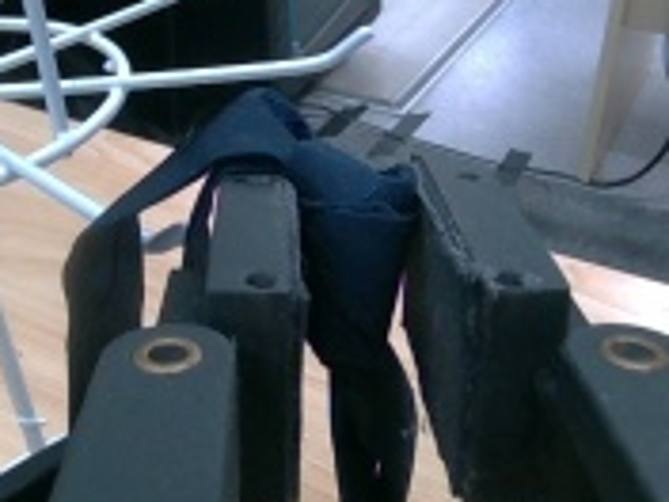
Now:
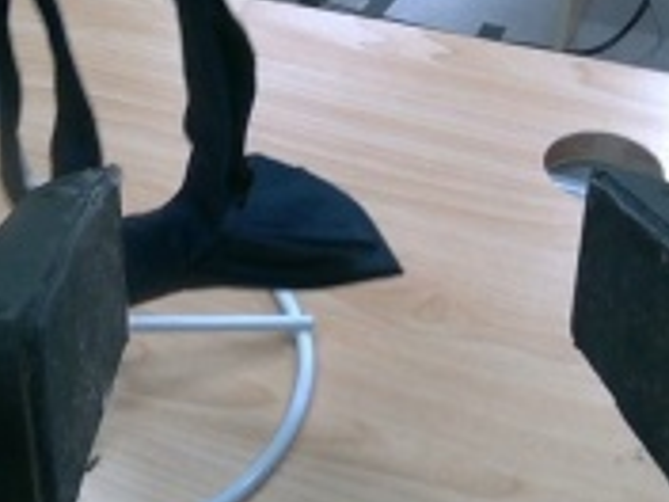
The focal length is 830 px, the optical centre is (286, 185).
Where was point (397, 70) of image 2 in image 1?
hidden
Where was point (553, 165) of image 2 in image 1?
hidden
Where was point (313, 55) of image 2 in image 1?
hidden
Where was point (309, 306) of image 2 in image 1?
out of view
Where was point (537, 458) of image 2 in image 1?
out of view
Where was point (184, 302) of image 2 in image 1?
out of view
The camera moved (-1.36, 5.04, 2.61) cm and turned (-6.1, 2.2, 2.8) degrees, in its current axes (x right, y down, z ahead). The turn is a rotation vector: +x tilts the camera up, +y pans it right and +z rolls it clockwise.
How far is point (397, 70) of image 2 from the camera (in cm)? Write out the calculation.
Same point in image 1: hidden, so can't triangulate
Depth by eye ≈ 42.5 cm
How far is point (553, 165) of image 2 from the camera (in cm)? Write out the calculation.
Same point in image 1: hidden, so can't triangulate
Depth by eye ≈ 37.3 cm
